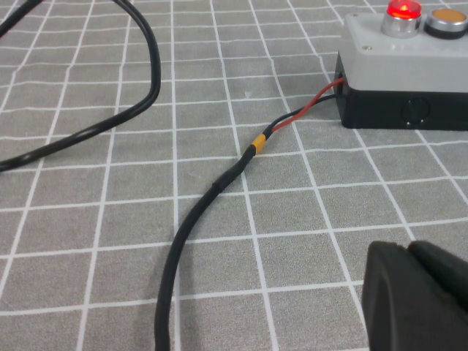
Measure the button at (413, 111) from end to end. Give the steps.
True span ≈ 2.1 cm
Opposite edges: (401, 111), (429, 111)
Span in the image = 429 - 401 = 28 px
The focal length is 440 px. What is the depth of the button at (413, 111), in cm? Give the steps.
Distance = focal length × true span / span in the image = 440 × 2.1 / 28 = 33.0 cm
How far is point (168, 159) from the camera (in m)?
0.335
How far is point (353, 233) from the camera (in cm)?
28.0
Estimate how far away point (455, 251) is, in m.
0.269
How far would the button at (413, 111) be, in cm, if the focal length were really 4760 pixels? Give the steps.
Distance = focal length × true span / span in the image = 4760 × 2.1 / 28 = 357.0 cm
